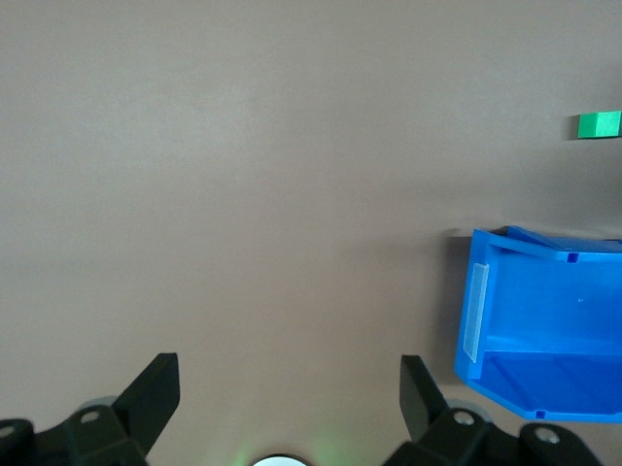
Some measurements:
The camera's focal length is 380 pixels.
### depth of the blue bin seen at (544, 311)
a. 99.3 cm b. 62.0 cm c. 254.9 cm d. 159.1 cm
b

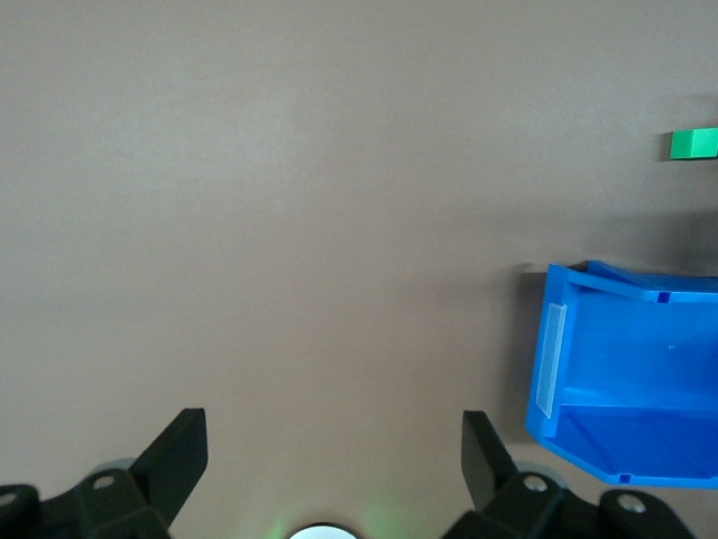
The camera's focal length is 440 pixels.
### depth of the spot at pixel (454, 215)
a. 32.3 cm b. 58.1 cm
b

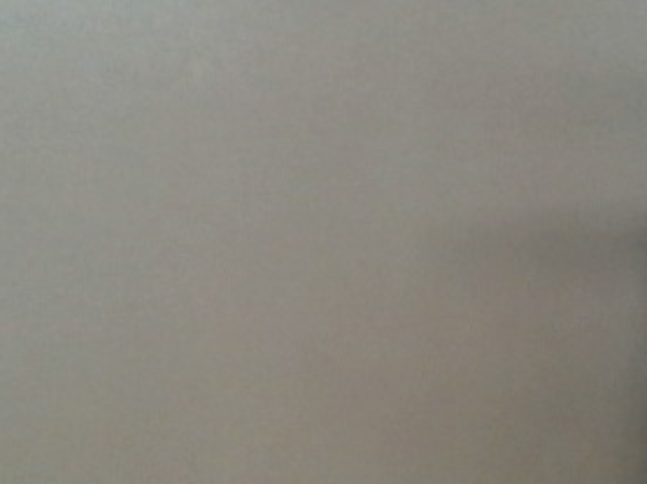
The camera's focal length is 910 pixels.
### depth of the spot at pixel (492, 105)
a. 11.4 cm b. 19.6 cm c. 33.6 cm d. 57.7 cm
d

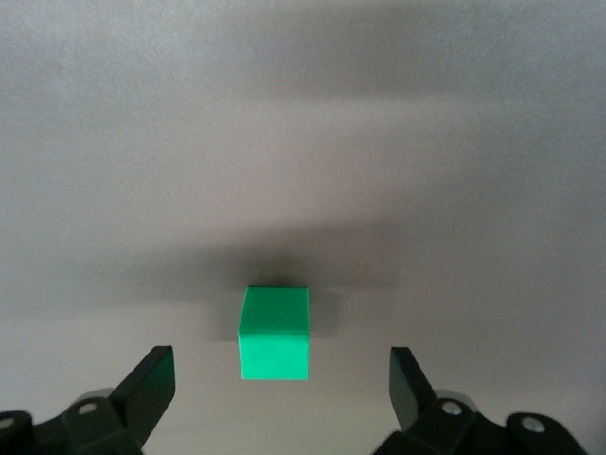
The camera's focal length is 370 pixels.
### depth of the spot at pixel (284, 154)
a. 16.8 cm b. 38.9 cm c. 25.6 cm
a

